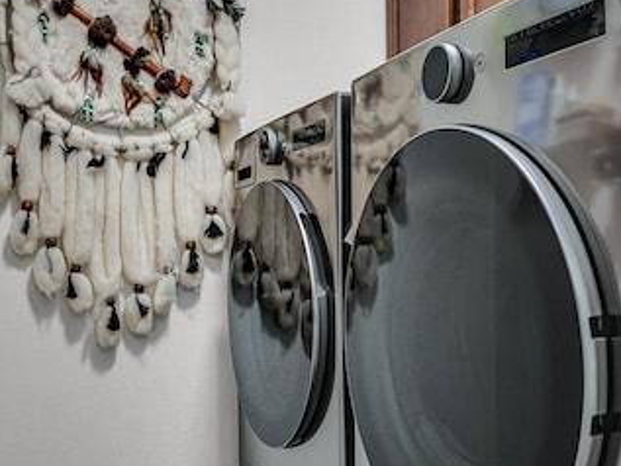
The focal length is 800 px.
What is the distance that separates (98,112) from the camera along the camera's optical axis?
213 centimetres

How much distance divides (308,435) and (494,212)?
2.71 ft

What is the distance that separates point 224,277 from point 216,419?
1.35ft

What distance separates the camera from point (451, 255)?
1108 mm

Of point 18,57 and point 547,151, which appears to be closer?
point 547,151

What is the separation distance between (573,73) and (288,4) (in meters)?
1.56

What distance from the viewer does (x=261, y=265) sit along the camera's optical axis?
1879mm

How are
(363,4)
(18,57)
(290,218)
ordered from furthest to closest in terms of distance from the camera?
(363,4)
(18,57)
(290,218)

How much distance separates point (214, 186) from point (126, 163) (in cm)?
25

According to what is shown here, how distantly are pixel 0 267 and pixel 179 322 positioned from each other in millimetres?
500

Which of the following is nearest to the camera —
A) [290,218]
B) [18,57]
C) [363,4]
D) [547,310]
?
[547,310]

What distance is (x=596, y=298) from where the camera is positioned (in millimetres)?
875

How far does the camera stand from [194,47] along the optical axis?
2233 mm

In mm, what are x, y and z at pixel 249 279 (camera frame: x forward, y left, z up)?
(1957, 149, -113)

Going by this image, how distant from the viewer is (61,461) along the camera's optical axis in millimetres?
2152

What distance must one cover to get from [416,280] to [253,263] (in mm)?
787

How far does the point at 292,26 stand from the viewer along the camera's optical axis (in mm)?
2372

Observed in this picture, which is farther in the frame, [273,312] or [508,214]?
[273,312]

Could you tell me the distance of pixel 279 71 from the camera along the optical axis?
2.35 m

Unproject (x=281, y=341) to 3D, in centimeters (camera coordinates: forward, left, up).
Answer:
(175, 6, -24)

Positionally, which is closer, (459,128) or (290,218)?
(459,128)

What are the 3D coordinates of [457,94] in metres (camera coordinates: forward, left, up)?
(1.12, -0.20, 0.19)

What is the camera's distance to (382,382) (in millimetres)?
1317
